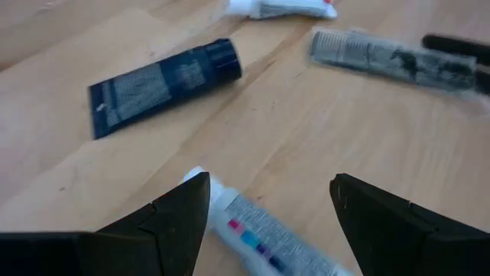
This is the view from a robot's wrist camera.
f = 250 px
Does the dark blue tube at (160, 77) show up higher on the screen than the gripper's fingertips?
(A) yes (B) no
A
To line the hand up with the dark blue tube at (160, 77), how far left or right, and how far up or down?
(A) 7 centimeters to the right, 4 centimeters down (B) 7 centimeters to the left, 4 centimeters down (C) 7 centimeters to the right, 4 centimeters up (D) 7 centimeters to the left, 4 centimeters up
D
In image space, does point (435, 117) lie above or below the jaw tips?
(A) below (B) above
B
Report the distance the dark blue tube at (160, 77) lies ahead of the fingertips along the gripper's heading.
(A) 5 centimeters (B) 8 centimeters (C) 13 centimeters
B
